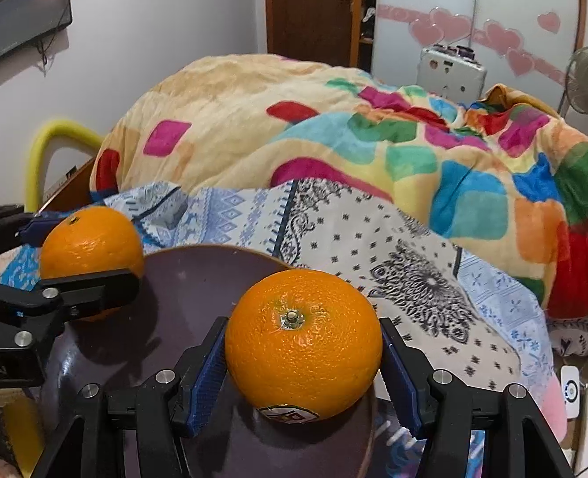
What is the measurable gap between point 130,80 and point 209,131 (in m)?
1.219

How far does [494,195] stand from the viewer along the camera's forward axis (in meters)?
0.303

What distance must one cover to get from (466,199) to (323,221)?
0.700 feet

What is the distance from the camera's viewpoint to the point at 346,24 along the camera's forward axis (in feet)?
5.672

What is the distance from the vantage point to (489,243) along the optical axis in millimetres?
275

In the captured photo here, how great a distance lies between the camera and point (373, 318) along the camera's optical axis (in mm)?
94

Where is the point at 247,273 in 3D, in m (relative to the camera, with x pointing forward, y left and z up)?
(0.168, 0.029, -0.021)

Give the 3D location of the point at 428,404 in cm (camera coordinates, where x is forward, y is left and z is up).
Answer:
(5.9, -3.8, -4.5)

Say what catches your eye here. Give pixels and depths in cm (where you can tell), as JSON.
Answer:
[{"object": "plate", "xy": [204, 273], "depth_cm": 17.0}, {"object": "yellow tube", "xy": [58, 128]}]

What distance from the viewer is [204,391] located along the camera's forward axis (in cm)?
7.2

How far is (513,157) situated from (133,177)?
782mm

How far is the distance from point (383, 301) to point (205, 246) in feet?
0.412

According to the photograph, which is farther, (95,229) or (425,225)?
(425,225)

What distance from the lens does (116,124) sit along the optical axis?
0.521 m

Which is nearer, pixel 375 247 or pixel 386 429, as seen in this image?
pixel 386 429

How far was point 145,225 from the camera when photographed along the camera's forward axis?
0.331 meters

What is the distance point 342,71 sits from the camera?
0.674m

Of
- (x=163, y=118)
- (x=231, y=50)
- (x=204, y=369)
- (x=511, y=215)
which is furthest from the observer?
(x=231, y=50)
